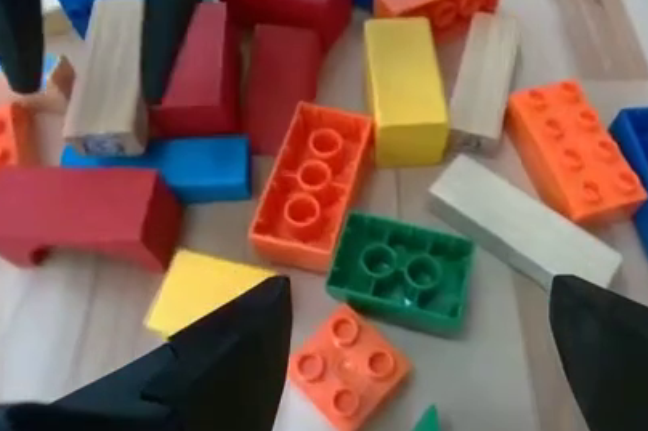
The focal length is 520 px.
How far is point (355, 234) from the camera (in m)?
0.194
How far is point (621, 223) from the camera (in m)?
0.217
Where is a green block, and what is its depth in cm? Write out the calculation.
Position in the image: (401, 265)
Endpoints: (336, 257), (465, 290)
Size in pixels = √((465 - 336)² + (290 - 257)²) = 133 px
Physical size ≈ 4.8 cm
Depth = focal length × physical size / size in pixels = 520 × 4.8 / 133 = 18.8 cm
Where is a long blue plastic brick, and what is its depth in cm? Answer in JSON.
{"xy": [201, 165], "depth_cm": 21.0}
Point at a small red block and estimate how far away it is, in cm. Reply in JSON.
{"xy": [105, 212], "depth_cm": 18.2}
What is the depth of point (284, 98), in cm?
23.1
